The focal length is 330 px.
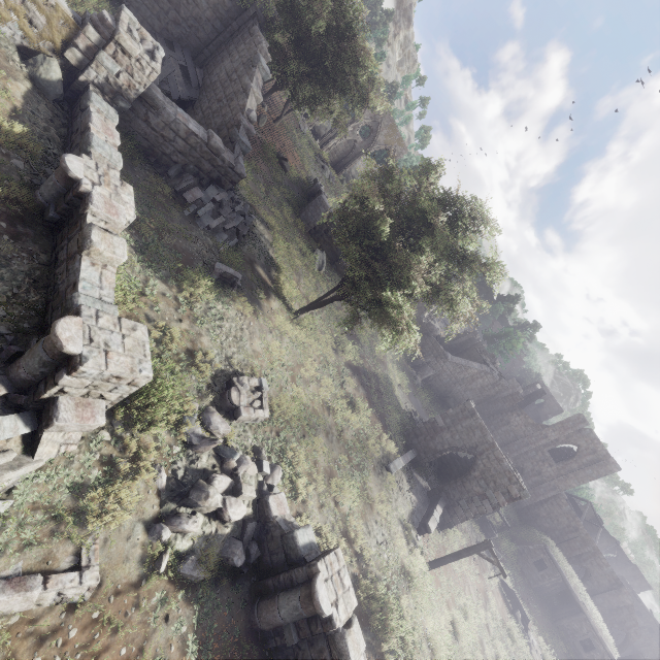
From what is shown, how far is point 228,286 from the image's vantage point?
13188 mm

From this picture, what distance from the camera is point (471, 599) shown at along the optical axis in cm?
1850

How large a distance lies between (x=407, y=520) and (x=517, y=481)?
7.70m

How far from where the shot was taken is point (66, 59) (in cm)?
959

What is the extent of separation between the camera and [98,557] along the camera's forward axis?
5797 mm

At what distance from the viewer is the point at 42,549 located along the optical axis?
210 inches

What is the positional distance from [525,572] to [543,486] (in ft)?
33.5

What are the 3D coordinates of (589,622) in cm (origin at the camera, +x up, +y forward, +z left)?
(-2262, 2553, -2007)

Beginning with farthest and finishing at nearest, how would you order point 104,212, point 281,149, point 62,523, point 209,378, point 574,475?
1. point 574,475
2. point 281,149
3. point 209,378
4. point 104,212
5. point 62,523

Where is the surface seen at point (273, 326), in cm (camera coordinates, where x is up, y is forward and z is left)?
(16, 1473, 251)

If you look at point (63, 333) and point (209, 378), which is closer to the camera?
point (63, 333)

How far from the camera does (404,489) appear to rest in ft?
56.0

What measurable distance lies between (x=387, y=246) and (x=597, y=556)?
40.1 meters

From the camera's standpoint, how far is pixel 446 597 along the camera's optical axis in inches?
669

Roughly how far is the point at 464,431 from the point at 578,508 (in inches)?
2517

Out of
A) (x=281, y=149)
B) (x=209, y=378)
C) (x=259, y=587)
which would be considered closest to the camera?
(x=259, y=587)

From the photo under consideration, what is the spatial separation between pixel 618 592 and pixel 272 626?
4071 centimetres

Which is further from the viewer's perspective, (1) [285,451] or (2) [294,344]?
(2) [294,344]

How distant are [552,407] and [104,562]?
66662 mm

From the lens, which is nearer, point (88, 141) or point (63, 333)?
point (63, 333)

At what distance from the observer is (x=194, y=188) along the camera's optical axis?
1359 cm

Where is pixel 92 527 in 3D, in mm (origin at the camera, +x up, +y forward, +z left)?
(-3560, 5949, 4285)

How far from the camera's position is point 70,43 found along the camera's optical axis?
30.7ft
